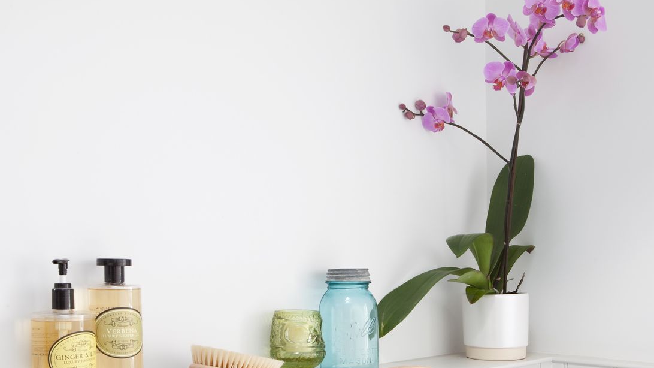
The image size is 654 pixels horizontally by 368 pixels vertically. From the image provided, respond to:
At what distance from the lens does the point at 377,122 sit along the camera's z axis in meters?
1.27

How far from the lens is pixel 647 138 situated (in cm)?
122

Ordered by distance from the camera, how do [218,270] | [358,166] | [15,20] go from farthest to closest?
[358,166] > [218,270] > [15,20]

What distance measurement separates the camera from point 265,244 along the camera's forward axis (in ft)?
3.46

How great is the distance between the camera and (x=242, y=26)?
106 centimetres

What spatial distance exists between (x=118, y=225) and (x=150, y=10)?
0.31 metres

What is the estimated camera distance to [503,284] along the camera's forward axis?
50.3 inches

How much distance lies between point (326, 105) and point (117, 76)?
392 mm

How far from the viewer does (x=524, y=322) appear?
1.26 metres

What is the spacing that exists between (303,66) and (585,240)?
2.13ft

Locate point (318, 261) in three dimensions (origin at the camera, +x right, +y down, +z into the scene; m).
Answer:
(-0.01, 0.13, 1.14)

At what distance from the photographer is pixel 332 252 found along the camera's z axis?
116cm

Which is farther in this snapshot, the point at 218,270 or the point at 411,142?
the point at 411,142

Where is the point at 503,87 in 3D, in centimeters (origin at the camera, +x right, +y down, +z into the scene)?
(39, -21, 146)

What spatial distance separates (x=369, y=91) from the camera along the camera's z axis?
1.26 metres

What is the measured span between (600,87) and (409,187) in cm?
42

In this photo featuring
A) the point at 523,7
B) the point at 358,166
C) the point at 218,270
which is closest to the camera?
the point at 218,270

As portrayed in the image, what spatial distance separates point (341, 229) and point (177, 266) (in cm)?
34

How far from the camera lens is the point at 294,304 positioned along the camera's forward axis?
1.09 metres

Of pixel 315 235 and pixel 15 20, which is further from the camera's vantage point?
pixel 315 235

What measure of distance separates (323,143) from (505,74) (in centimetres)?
37

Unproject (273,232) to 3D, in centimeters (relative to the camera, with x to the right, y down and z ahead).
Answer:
(-9, 8, 107)

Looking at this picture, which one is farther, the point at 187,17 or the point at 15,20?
the point at 187,17
